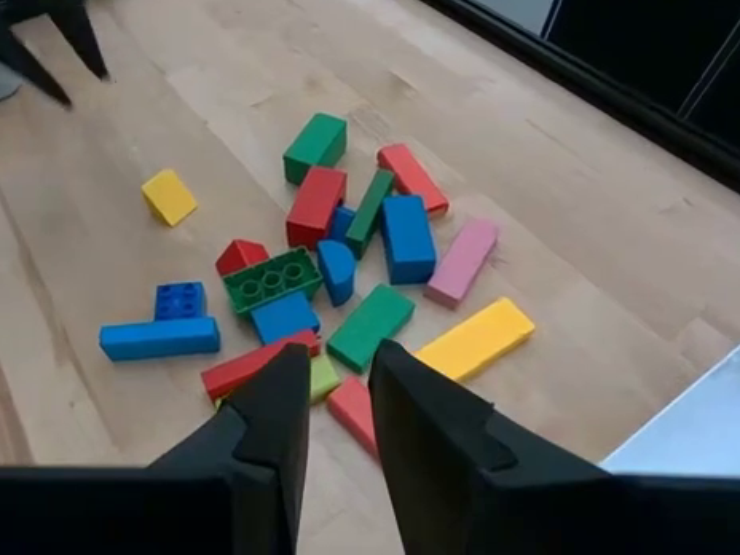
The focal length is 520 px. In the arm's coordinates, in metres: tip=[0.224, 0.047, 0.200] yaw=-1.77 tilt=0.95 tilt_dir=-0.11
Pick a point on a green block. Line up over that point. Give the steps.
Green block: at (383, 313)
Spot straight below the gripper: (363, 514)
Gap right in the image ≈ 0.022 m
Gap up in the image ≈ 0.124 m
Image right, in the arm's axes = (cos(yaw), sin(yaw)) = (cos(-1.77), sin(-1.77)) = (-0.198, -0.980)
Image up, in the arm's axes = (-sin(yaw), cos(yaw)) = (0.980, -0.198)
Move = gap right × image right + gap up × image up = 0.022 × (-0.198, -0.980) + 0.124 × (0.980, -0.198) = (0.117, -0.046) m
Target = tip + move = (0.224, 0.047) + (0.117, -0.046) = (0.341, 0.001) m
Length of the move = √(0.117² + (-0.046)²) = 0.126 m
Lined up already (within 0.02 m)? 0.126 ≥ 0.02, so no
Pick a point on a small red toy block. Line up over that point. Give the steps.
Small red toy block: at (246, 252)
Spot straight below the gripper: (363, 514)
Gap right in the image ≈ -0.073 m
Gap up in the image ≈ 0.174 m
Image right, in the arm's axes = (cos(yaw), sin(yaw)) = (cos(-1.77), sin(-1.77)) = (-0.198, -0.980)
Image up, in the arm's axes = (-sin(yaw), cos(yaw)) = (0.980, -0.198)
Move = gap right × image right + gap up × image up = -0.073 × (-0.198, -0.980) + 0.174 × (0.980, -0.198) = (0.185, 0.037) m
Target = tip + move = (0.224, 0.047) + (0.185, 0.037) = (0.409, 0.084) m
Length of the move = √(0.185² + 0.037²) = 0.189 m
Lined up already (within 0.02 m)? 0.189 ≥ 0.02, so no
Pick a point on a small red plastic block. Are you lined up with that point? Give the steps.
Small red plastic block: at (322, 187)
Spot straight below the gripper: (363, 514)
Gap right in the image ≈ -0.015 m
Gap up in the image ≈ 0.226 m
Image right, in the arm's axes = (cos(yaw), sin(yaw)) = (cos(-1.77), sin(-1.77)) = (-0.198, -0.980)
Image up, in the arm's axes = (-sin(yaw), cos(yaw)) = (0.980, -0.198)
Move = gap right × image right + gap up × image up = -0.015 × (-0.198, -0.980) + 0.226 × (0.980, -0.198) = (0.224, -0.030) m
Target = tip + move = (0.224, 0.047) + (0.224, -0.030) = (0.448, 0.017) m
Length of the move = √(0.224² + (-0.030)²) = 0.226 m
Lined up (within 0.02 m)? 0.226 ≥ 0.02, so no
